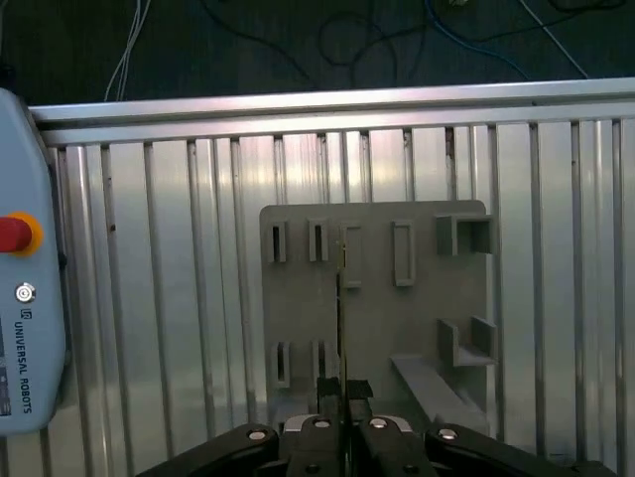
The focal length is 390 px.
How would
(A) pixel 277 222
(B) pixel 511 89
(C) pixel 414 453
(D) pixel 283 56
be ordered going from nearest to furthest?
(C) pixel 414 453 → (A) pixel 277 222 → (B) pixel 511 89 → (D) pixel 283 56

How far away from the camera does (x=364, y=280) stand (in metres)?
0.36

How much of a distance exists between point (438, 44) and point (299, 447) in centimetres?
133.9

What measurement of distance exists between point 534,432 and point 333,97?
37.2cm

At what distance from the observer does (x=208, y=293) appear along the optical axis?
366 mm

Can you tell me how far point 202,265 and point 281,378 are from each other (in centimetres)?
12.5

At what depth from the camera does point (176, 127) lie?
14.07 inches

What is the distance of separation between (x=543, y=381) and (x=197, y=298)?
1.115 feet

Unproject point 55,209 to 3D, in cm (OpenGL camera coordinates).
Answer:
(-23.9, 3.2, -35.7)

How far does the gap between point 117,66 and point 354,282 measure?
1189mm

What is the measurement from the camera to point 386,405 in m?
0.37

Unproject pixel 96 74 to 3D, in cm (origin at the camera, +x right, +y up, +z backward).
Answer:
(-66.3, 51.5, -117.8)

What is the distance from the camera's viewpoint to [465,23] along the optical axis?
3.936 ft

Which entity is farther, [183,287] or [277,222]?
[183,287]

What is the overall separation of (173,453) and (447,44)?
1.28 metres

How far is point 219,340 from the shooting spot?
368mm

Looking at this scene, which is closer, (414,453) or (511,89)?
(414,453)

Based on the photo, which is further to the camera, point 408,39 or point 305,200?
point 408,39

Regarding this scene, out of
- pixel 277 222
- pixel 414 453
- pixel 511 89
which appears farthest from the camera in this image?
pixel 511 89

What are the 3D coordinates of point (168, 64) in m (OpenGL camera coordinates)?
(-0.445, 0.544, -1.178)

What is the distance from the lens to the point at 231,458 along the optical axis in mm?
96

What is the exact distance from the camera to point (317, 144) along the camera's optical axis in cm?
36.5

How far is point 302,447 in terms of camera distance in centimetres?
10.1
